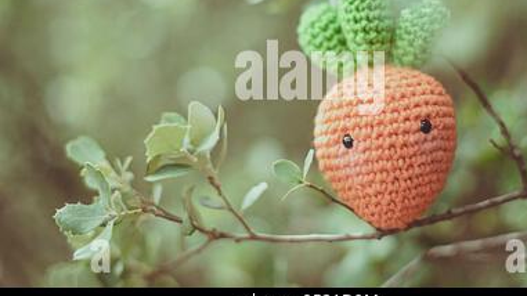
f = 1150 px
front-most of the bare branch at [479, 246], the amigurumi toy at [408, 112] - The amigurumi toy
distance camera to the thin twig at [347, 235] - 441 millimeters
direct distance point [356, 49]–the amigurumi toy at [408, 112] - 32 millimeters
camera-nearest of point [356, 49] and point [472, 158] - Point [356, 49]
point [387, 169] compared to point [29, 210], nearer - Point [387, 169]
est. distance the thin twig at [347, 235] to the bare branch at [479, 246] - 105 millimeters
